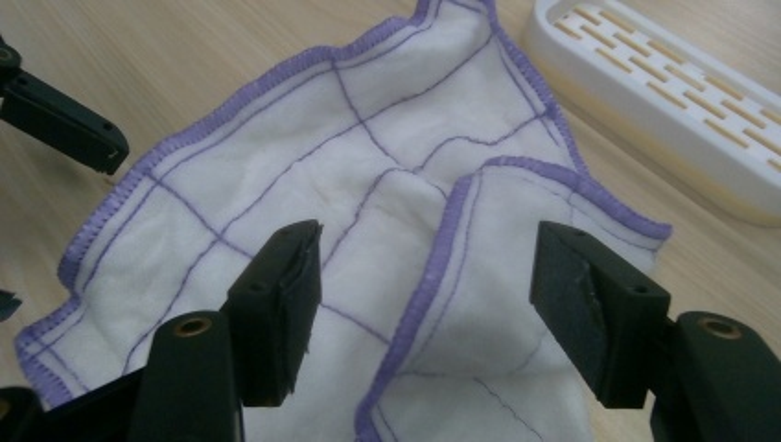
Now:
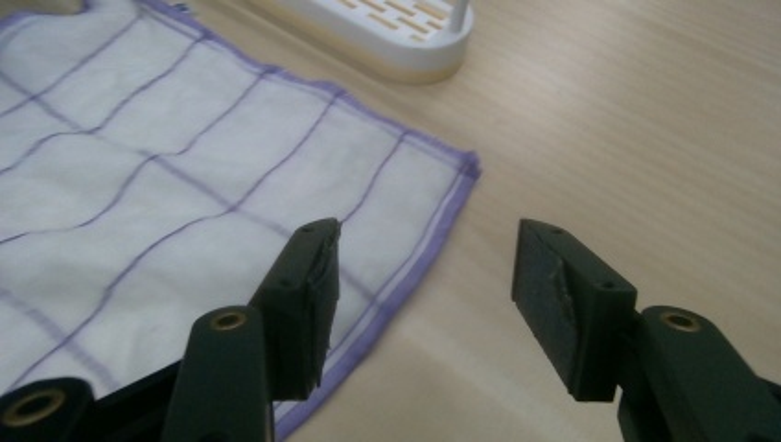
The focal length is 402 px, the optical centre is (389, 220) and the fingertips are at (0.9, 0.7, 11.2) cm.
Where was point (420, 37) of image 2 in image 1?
[779, 165]
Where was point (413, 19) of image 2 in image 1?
[764, 133]
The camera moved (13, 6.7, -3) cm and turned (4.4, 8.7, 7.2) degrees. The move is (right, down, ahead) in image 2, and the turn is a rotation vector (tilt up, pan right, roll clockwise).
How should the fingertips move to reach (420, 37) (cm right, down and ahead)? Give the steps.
Match in image 1: (779, 165)
Lens distortion: small
Without the rotation = (779, 165) rotated by (-4.4, -8.7, -7.2) degrees = (665, 162)
Parallax in x = 665 − 420 = 245 px
Pixels from centre = 665 − 389 = 276 px
Depth = (focal length × move right − pixels from centre × move ahead) ÷ parallax = (402 × 13 − 276 × (-3)) ÷ 245 = (5226 − (-828)) ÷ 245 = 6054 ÷ 245 = 24.7 cm
Right of the camera = (x − centre x) × depth ÷ focal length = (420 − 389) × 24.7 ÷ 402 = 1.9 cm
Down from the camera = (y − centre y) × depth ÷ focal length = (37 − 220) × 24.7 ÷ 402 = -11.2 cm
Offset = (right, down, depth) − fingertips = (1.9, -11.2, 24.7) − (0.9, 0.7, 11.2) = (1.0, -11.9, 13.5) cm
Between the fingers? no
